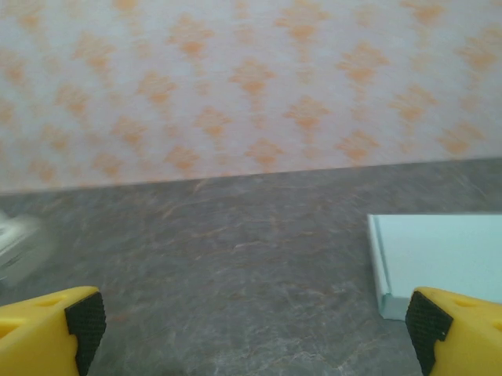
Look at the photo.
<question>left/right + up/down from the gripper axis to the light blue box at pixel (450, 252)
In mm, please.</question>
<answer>190 right / 115 down</answer>
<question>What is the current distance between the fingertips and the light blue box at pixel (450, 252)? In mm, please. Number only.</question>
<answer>278</answer>
